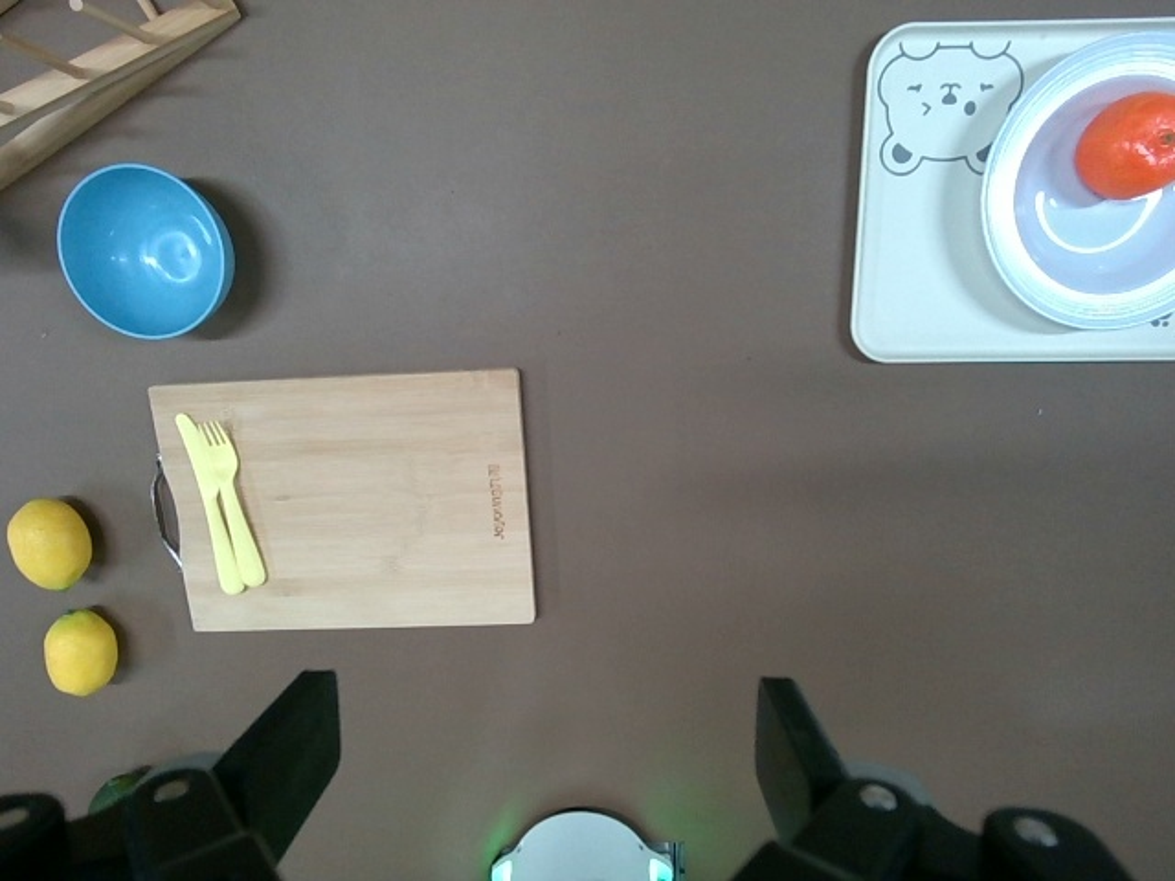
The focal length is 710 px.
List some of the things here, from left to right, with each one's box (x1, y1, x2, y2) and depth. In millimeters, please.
wooden dish rack: [0, 0, 241, 189]; 558 mm
yellow lemon: [7, 499, 92, 591]; 628 mm
yellow lemon: [44, 609, 118, 696]; 659 mm
blue bowl: [57, 163, 235, 340]; 594 mm
wooden cutting board: [149, 369, 534, 631]; 646 mm
yellow knife: [174, 413, 244, 595]; 658 mm
yellow fork: [200, 420, 266, 587]; 634 mm
white tray: [852, 18, 1175, 362]; 606 mm

